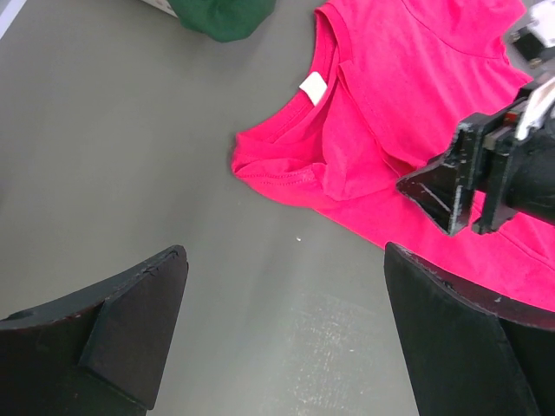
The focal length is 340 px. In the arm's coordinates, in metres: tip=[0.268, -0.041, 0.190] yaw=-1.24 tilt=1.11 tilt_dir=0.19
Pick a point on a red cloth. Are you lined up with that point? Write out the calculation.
Red cloth: pixel (408, 67)
Where the gripper would land if lowered straight down: (232, 269)
Offset right in the picture ≈ 0.197 m
Offset up in the picture ≈ 0.239 m
Picture right, in the arm's axes = (cos(yaw), sin(yaw)) = (cos(-1.24), sin(-1.24)) = (0.325, -0.946)
Picture up, in the arm's axes = (-sin(yaw), cos(yaw)) = (0.946, 0.325)
Move = offset right × picture right + offset up × picture up = 0.197 × (0.325, -0.946) + 0.239 × (0.946, 0.325) = (0.290, -0.109) m
New position = tip + move = (0.268, -0.041) + (0.290, -0.109) = (0.558, -0.150) m
Distance to move = √(0.290² + (-0.109)²) = 0.310 m
Lined up (within 0.02 m)? 0.310 ≥ 0.02, so no
